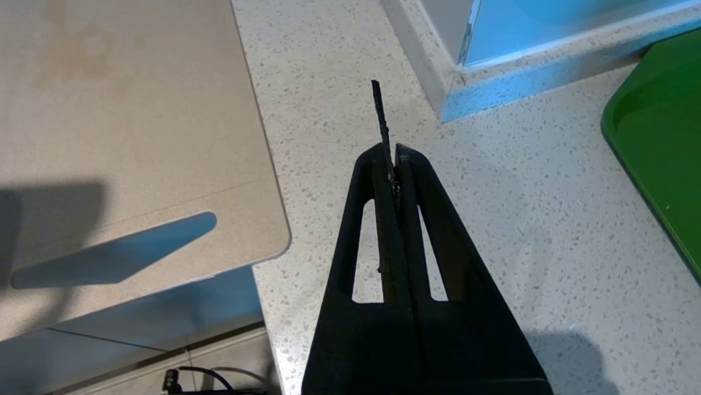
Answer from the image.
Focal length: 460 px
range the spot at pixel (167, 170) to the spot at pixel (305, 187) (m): 0.109
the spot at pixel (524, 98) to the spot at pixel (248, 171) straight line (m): 0.232
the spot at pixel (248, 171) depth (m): 0.357
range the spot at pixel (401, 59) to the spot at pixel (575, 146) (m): 0.159
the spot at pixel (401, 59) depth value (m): 0.396
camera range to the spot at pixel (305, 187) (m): 0.352
